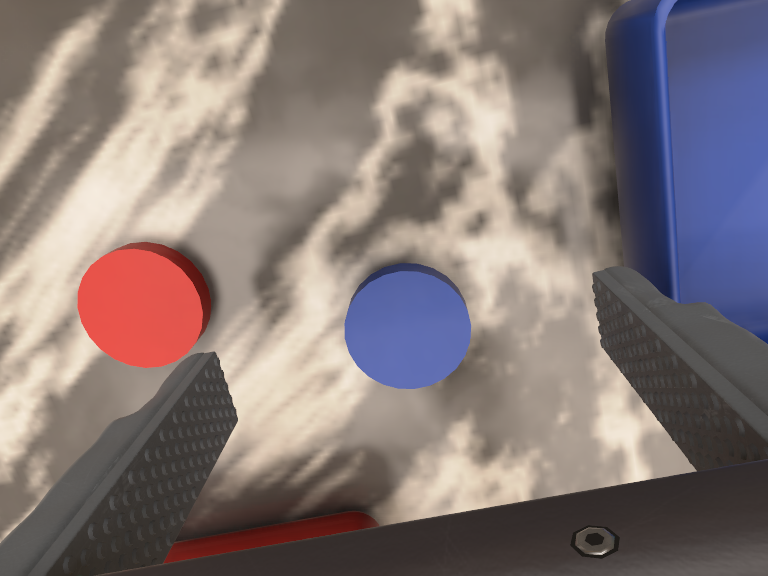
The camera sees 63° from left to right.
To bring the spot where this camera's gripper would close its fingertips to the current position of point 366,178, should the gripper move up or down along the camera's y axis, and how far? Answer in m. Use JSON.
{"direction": "up", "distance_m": 0.055}

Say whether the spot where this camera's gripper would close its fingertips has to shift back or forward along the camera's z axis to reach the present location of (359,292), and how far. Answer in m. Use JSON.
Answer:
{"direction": "forward", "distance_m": 0.028}

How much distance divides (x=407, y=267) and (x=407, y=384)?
42 mm

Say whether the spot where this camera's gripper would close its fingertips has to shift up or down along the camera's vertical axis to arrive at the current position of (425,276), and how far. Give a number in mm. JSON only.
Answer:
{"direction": "up", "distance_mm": 22}

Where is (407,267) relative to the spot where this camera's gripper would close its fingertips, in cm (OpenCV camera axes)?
(0.1, -2.5, 3.0)

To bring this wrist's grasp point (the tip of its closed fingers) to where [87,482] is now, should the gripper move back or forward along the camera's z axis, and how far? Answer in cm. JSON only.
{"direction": "back", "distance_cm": 6.1}

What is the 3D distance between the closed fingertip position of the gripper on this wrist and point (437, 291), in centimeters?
3.4

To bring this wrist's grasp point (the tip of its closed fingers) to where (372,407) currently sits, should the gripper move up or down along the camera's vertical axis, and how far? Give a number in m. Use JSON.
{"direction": "down", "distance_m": 0.027}

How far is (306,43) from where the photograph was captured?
0.199 m

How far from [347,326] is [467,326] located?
41mm

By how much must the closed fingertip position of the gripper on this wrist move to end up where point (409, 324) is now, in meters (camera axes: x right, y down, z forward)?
(0.002, -0.005, 0.031)

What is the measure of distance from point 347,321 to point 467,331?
0.042 metres

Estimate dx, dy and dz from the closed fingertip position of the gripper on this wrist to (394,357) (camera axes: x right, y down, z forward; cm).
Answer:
(-0.3, 0.6, 3.5)

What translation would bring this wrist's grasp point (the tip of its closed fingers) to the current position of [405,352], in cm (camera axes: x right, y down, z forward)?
(0.1, 0.5, 3.5)

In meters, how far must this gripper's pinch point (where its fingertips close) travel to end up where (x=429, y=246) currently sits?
0.047

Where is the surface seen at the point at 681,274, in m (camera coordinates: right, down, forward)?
(0.102, -0.005, 0.214)

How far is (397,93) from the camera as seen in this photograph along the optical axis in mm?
202

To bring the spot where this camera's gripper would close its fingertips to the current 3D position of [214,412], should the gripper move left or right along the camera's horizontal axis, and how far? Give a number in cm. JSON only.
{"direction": "left", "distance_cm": 5.4}

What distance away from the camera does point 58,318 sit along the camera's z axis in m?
0.231

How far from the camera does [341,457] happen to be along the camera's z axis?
0.803 feet
